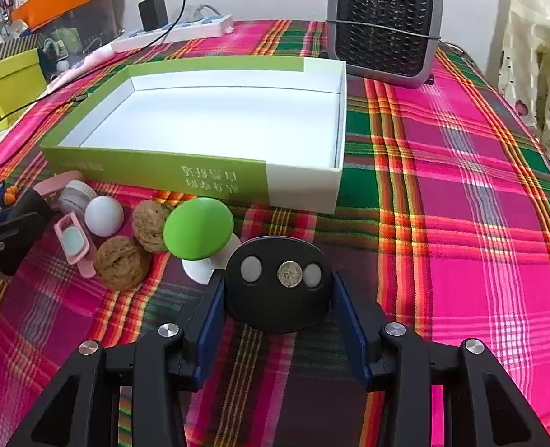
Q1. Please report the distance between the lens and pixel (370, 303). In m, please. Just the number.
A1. 0.089

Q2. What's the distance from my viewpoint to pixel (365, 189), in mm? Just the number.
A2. 165

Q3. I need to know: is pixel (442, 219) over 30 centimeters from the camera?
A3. no

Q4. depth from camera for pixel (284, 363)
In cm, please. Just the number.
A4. 11.1

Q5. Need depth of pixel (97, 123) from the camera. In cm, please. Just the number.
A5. 22.6

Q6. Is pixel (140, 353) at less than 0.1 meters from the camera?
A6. yes

